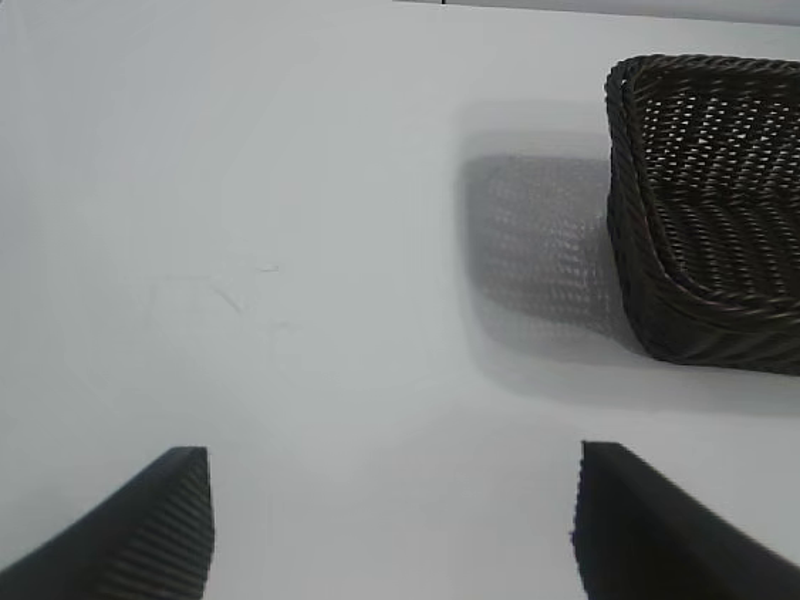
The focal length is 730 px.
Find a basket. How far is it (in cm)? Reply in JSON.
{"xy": [728, 202], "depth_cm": 52.0}
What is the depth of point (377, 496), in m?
0.371
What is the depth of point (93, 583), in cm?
7.6
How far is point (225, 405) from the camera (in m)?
0.396
